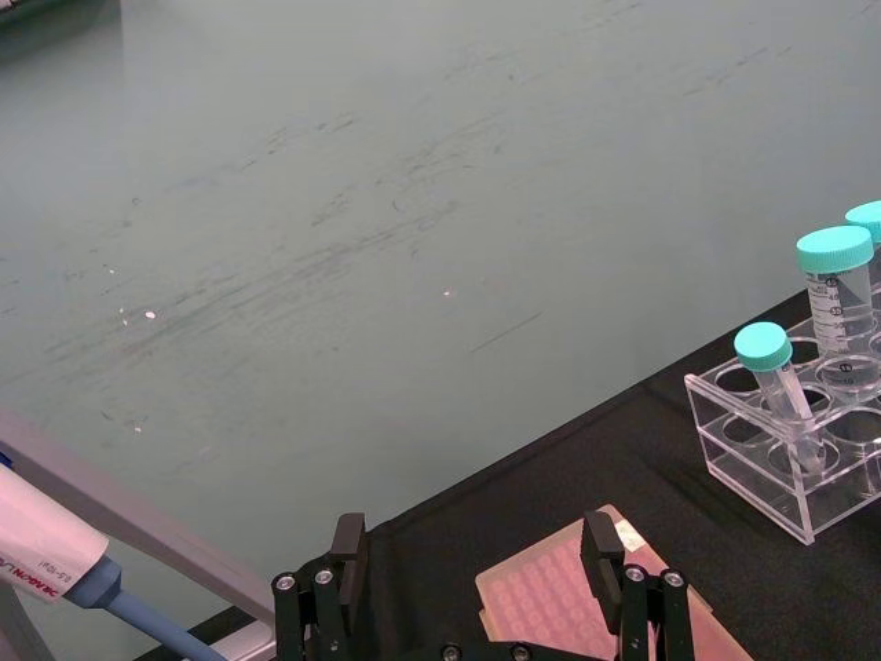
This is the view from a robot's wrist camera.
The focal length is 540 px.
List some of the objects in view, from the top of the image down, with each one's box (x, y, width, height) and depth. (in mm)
1. teal capped centrifuge tube: [797, 226, 84, 173]; 291 mm
2. clear acrylic tube rack: [686, 319, 195, 225]; 372 mm
3. teal capped centrifuge tube: [734, 322, 91, 153]; 319 mm

